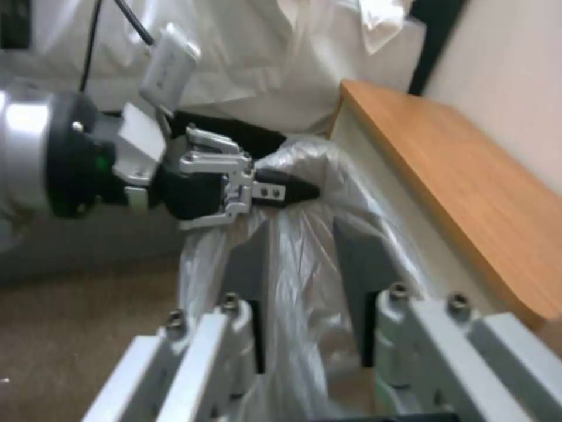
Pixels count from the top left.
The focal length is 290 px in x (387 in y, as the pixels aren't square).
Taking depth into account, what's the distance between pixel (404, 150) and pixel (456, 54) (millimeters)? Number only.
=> 388
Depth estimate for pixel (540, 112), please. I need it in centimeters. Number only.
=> 50.2
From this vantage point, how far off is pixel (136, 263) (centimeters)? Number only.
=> 64.7
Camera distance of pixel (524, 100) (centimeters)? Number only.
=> 52.0
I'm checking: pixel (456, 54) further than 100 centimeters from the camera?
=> no
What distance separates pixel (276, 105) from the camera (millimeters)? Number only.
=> 532
